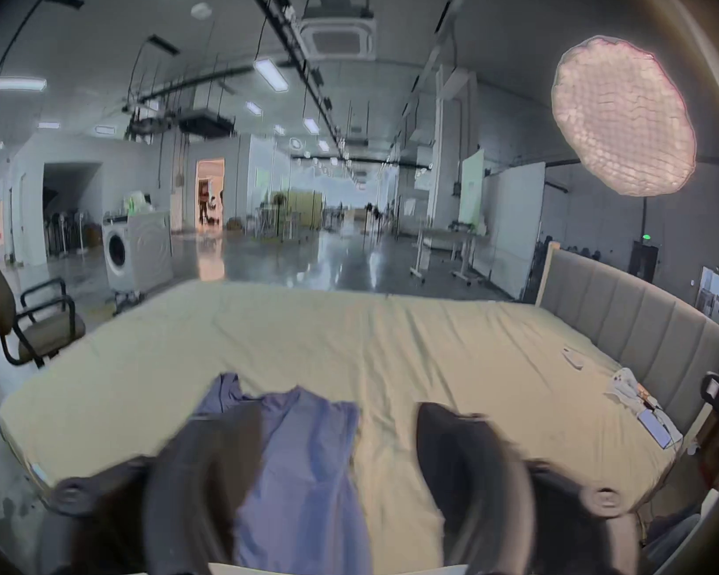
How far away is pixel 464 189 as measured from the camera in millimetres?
4258

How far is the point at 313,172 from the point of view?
693.2cm

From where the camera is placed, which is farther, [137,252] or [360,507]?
[137,252]

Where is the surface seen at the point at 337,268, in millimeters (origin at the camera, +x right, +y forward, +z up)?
(-315, 3666, 276)

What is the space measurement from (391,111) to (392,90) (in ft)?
2.439

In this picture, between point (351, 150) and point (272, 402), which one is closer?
point (272, 402)

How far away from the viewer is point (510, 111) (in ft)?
17.676

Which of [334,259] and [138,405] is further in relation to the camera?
[334,259]

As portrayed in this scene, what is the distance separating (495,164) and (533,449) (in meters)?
8.081

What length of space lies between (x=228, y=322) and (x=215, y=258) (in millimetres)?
3570

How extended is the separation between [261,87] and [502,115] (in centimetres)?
686.8

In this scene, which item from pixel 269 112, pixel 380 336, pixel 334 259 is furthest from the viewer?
pixel 269 112

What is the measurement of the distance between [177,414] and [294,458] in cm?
25.3

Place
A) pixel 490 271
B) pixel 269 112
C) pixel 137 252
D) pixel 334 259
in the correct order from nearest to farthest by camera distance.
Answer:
pixel 137 252 → pixel 490 271 → pixel 334 259 → pixel 269 112

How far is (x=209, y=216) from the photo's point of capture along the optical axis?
6398 millimetres

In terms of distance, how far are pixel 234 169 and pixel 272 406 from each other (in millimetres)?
7377

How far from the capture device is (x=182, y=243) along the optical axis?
4.723m

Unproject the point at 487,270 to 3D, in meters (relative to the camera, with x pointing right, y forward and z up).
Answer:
(2.069, 3.718, 0.287)

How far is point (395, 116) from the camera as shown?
6.652 meters

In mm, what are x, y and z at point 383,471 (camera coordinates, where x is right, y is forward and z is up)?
(45, 335, -298)

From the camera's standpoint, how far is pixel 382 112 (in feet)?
21.520

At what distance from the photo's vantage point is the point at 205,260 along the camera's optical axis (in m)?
3.558

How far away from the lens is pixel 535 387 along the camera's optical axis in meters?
0.563
